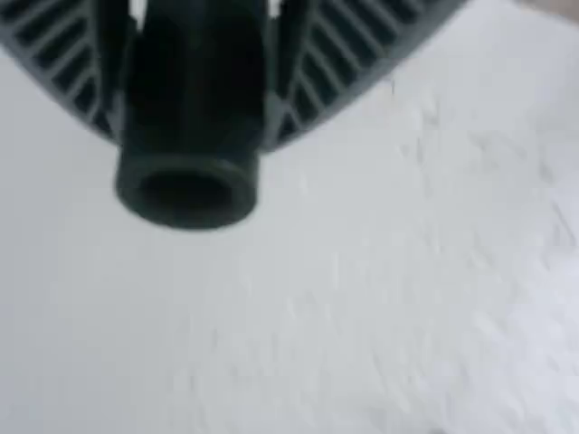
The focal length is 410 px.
Q1. What's the camera depth reading for the point at (x=400, y=164)?
A1. About 251 mm

Q2. how far away is the point at (x=437, y=58) from the camera in this shot
A2. About 238 mm

